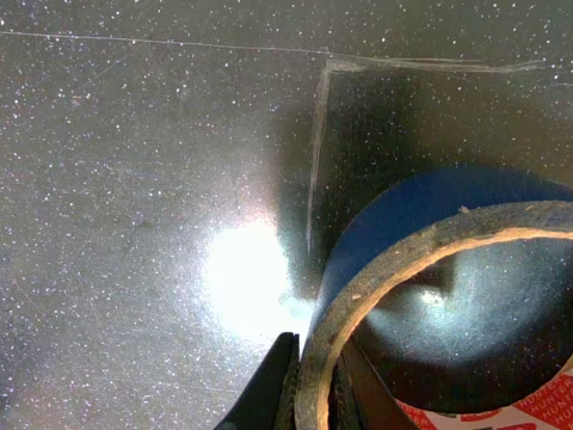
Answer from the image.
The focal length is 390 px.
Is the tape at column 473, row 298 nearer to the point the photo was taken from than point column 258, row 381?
No.
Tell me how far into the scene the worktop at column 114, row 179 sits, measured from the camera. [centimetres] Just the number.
13.6
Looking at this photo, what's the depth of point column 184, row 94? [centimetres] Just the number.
12.4
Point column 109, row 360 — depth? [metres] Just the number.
0.155
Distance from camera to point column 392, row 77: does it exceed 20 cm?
No.
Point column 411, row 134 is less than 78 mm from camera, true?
No.
